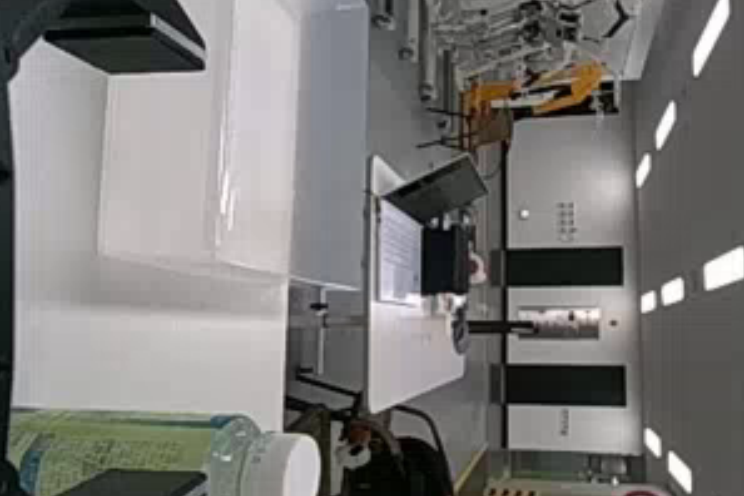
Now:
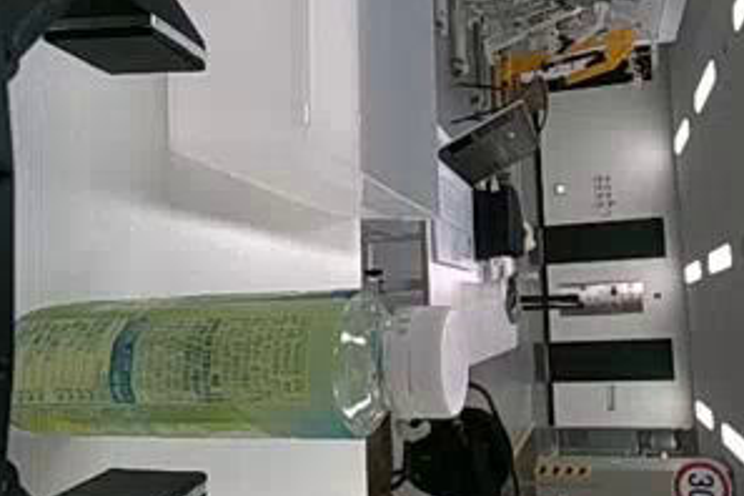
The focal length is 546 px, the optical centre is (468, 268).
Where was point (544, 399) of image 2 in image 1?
[498, 421]
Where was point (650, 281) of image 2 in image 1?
[606, 309]
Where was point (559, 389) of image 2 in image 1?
[514, 411]
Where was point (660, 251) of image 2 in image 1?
[617, 280]
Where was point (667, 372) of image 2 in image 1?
[620, 398]
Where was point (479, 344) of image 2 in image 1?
[419, 377]
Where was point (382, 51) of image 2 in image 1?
[318, 132]
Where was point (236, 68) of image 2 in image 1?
[162, 192]
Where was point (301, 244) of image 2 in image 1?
[225, 316]
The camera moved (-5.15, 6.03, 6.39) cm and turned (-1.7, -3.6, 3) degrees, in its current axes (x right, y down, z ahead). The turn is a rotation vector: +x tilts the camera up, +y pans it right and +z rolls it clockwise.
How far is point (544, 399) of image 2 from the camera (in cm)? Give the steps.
In image 1: (498, 421)
Lens distortion: small
With the camera's turn undone = (498, 421) rotated by (1.7, 3.6, -3) degrees = (540, 402)
Shift in x = 540 - 544 = -4 px, too small to triangulate
Estimated depth ≈ 724.4 cm
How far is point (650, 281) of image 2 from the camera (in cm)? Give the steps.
In image 1: (606, 309)
Lens distortion: small
With the camera's turn undone = (606, 309) rotated by (1.7, 3.6, -3) degrees = (644, 285)
Shift in x = 644 - 650 = -6 px, too small to triangulate
Estimated depth ≈ 697.5 cm
